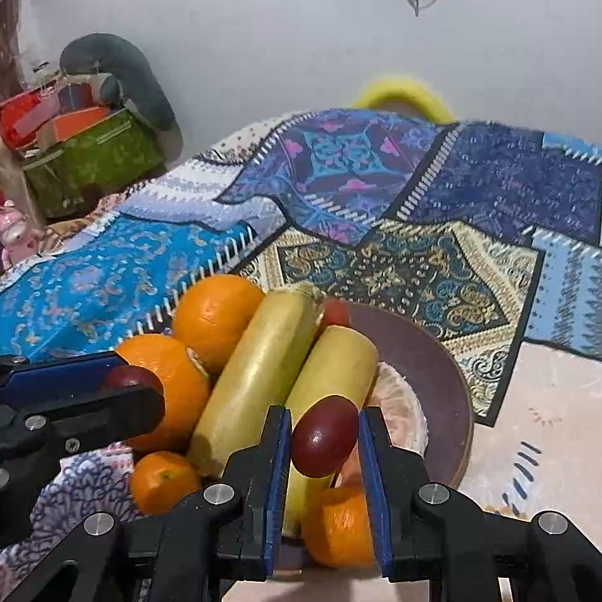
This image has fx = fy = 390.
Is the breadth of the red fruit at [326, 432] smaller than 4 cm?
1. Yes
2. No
1
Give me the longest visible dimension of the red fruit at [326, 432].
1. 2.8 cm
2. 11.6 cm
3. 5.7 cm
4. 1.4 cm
1
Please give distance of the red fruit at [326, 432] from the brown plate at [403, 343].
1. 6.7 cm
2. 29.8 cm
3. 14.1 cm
3
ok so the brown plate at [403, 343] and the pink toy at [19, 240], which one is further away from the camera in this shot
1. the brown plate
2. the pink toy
2
